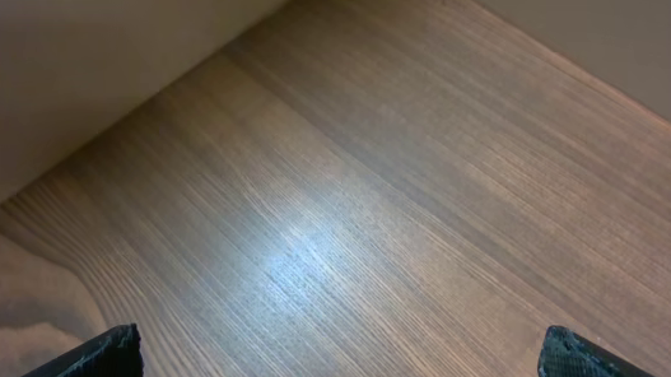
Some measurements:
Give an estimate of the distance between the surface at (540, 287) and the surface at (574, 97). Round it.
Close to 9 inches.

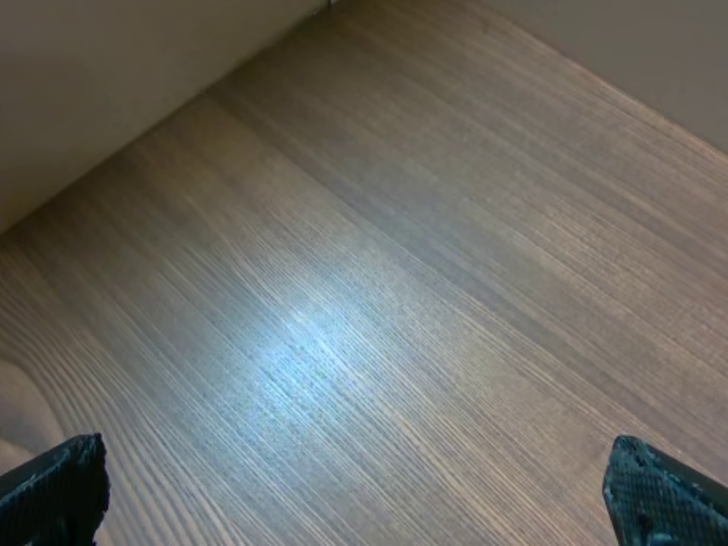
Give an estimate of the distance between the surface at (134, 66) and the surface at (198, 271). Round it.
Close to 8 inches.

